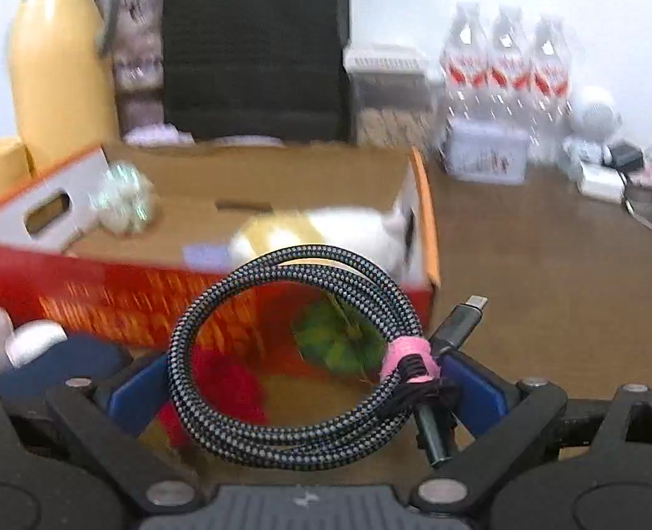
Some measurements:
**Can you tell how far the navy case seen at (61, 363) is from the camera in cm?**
Roughly 19.4 centimeters.

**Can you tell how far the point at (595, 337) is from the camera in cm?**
Roughly 28.3 centimeters.

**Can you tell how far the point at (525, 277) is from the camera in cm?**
Roughly 35.3 centimeters.

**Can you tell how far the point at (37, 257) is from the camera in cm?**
Roughly 23.6 centimeters.

